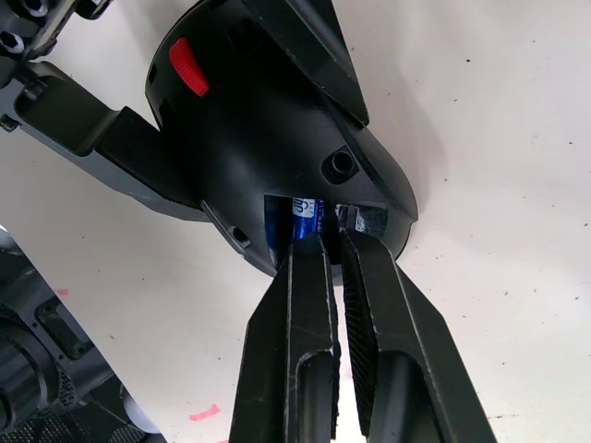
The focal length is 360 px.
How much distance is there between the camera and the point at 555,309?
4.72 inches

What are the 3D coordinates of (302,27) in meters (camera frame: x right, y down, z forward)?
(0.002, -0.042, 0.080)

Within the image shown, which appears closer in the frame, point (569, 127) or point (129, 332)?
point (569, 127)

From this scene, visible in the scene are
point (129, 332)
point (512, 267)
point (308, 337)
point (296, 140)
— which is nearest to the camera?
point (308, 337)

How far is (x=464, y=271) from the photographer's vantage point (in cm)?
12.4

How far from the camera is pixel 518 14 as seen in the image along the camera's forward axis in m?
0.096

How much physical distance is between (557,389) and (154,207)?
0.154m

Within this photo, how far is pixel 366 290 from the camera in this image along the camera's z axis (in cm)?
7.0

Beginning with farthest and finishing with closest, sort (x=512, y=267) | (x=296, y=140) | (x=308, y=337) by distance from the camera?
1. (x=512, y=267)
2. (x=296, y=140)
3. (x=308, y=337)

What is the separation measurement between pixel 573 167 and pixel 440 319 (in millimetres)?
75

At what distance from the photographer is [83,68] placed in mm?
136

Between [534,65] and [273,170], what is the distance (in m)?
0.077

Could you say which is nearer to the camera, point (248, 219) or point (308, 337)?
point (308, 337)

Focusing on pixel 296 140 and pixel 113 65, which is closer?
pixel 296 140

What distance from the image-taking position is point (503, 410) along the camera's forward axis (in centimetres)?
13.7

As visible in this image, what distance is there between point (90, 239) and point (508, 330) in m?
0.174

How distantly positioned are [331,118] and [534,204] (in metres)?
0.071

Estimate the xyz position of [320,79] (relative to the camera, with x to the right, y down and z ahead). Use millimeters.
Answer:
(7, -33, 88)

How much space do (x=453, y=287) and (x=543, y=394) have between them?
0.176 feet

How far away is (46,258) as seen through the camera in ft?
0.574

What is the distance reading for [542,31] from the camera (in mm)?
96

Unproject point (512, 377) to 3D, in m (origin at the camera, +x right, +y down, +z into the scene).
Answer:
(0.081, 0.059, 0.132)

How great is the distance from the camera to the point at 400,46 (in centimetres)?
10.6
